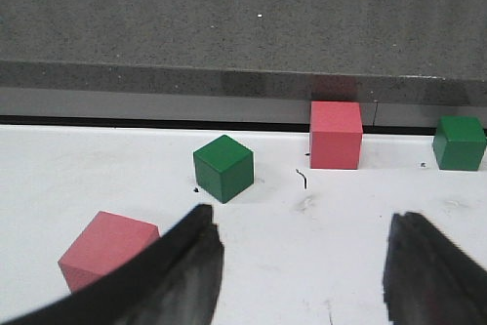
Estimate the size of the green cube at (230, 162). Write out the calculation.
True span ≈ 7.1 cm
Edges: (199, 184), (249, 149)
Apparent span = sqrt((249 - 199)^2 + (184 - 149)^2) = 61 px
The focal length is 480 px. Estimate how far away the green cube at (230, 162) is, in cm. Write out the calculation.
Distance from the camera = focal length * true span / apparent span = 480 * 7.1 / 61 = 55.9 cm
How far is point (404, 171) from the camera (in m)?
0.593
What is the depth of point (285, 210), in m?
0.535
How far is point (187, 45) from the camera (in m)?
0.621
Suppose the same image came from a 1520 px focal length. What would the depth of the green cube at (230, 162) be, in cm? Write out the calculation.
Distance from the camera = focal length * true span / apparent span = 1520 * 7.1 / 61 = 176.9 cm
